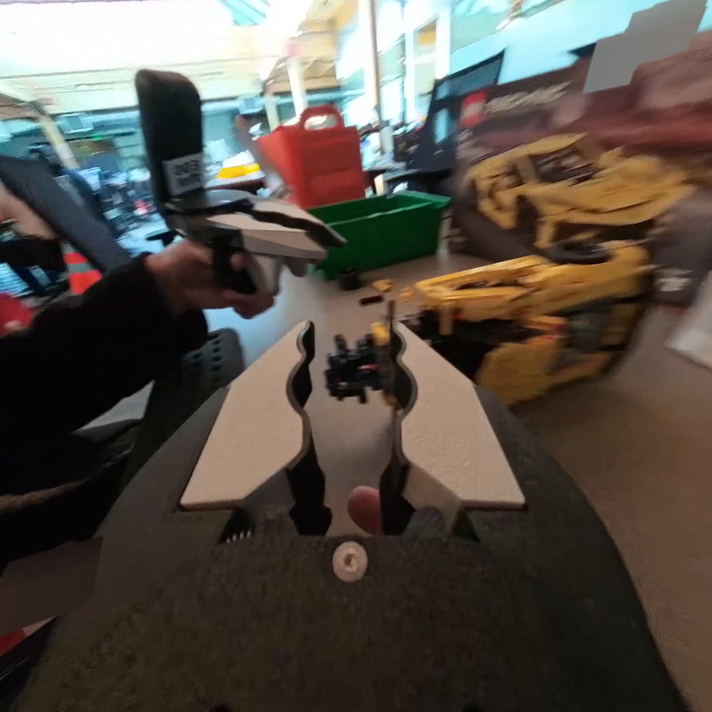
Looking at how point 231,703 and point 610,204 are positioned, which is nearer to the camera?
point 231,703

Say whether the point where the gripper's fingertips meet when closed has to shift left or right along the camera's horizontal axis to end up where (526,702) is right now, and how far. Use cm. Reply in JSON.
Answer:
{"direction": "right", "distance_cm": 2.2}

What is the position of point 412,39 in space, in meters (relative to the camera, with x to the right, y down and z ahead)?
(0.903, -5.083, 4.803)

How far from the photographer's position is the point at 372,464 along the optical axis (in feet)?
0.793

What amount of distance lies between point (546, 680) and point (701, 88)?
51.7 cm

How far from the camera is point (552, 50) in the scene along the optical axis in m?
3.519

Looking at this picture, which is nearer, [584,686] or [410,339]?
[584,686]

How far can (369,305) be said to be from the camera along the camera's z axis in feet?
1.568

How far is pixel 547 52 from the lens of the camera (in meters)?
3.568

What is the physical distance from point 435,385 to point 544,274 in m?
0.177

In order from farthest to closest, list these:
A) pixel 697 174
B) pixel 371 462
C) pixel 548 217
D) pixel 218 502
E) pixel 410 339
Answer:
pixel 548 217 > pixel 697 174 > pixel 371 462 > pixel 410 339 > pixel 218 502

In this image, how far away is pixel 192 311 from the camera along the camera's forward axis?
324mm

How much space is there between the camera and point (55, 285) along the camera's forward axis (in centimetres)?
296.5

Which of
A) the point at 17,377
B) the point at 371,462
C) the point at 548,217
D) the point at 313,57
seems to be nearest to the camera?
the point at 371,462

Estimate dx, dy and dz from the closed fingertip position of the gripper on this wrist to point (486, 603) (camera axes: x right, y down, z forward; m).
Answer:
(0.020, 0.052, -0.107)

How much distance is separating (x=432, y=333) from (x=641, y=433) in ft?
0.616

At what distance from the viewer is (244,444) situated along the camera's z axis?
75 millimetres

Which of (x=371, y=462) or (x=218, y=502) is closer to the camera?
(x=218, y=502)

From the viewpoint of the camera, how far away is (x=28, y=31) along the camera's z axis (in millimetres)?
3720

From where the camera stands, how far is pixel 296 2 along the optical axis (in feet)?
14.221

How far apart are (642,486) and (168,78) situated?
43.7 cm

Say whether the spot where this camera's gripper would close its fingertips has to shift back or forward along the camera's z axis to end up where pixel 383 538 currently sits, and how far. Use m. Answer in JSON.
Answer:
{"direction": "back", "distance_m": 0.099}

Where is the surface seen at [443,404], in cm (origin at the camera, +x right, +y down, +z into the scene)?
(2.6, 1.4, 8.7)

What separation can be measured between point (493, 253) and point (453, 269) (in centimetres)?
7.8

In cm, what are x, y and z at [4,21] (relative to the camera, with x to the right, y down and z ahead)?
(-423.4, -402.9, 359.6)

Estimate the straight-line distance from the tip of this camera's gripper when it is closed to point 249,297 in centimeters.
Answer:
18.2

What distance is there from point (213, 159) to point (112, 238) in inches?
149.48
